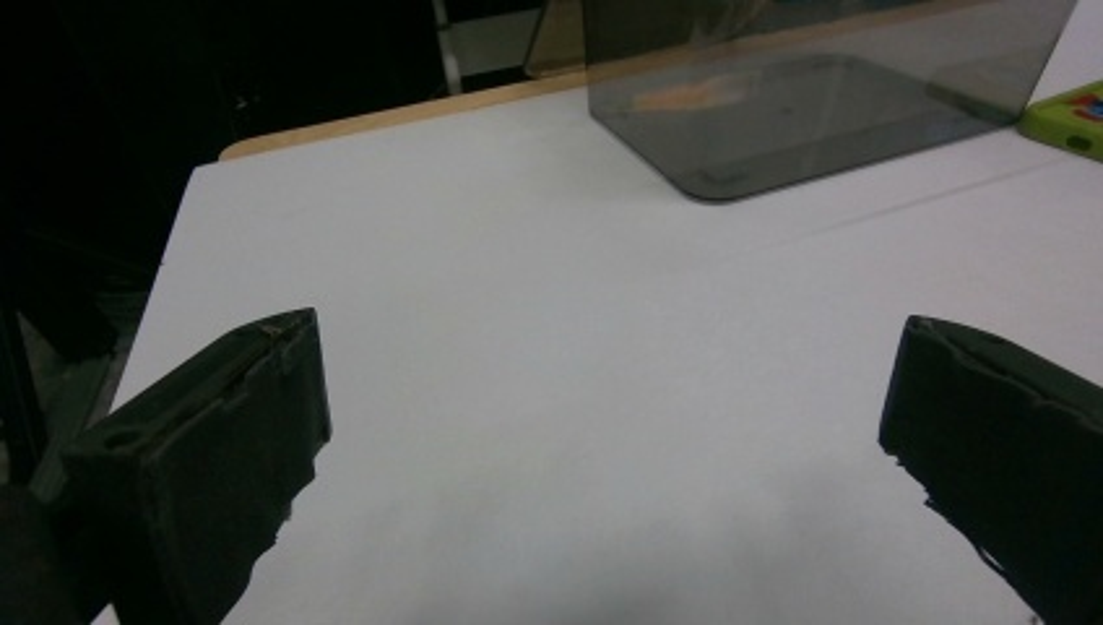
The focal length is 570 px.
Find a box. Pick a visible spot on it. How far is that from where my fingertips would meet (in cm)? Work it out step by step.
Where the fingertips would meet: pixel (599, 350), depth ≈ 11.4 cm
Box: pixel (805, 89), depth ≈ 26.7 cm
Forward = object depth − fingertip depth = 26.7 − 11.4 = 15.3 cm
Right of the fingertips ≈ 11.1 cm
Down from the fingertips ≈ -11.3 cm
Distance = √(forward² + right² + down²) = √(15.3² + 11.1² + (-11.3)²) = 22.0 cm
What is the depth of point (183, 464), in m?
0.06
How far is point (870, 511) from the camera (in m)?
0.16
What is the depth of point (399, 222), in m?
0.31
